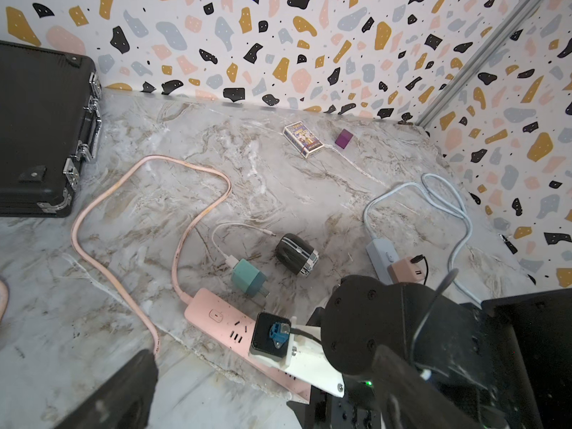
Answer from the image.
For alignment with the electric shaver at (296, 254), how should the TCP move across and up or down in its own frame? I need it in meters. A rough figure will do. 0.05 meters to the right / 0.13 meters down
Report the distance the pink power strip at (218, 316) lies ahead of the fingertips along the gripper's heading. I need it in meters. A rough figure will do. about 0.17 meters
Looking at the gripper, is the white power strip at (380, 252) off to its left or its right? right
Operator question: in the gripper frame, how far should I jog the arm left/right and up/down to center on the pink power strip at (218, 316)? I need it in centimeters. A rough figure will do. 6 centimeters to the left / 16 centimeters down
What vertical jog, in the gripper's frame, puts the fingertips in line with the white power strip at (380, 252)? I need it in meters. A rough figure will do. 0.16 meters down
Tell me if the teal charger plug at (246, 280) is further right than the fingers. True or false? false
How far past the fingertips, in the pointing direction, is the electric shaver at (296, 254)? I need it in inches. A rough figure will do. about 10 inches
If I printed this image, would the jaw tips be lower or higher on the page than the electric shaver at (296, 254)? lower
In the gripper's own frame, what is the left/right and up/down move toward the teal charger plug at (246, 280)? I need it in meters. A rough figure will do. 0.02 meters to the left / 0.13 meters down
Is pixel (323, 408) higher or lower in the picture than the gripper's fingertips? lower
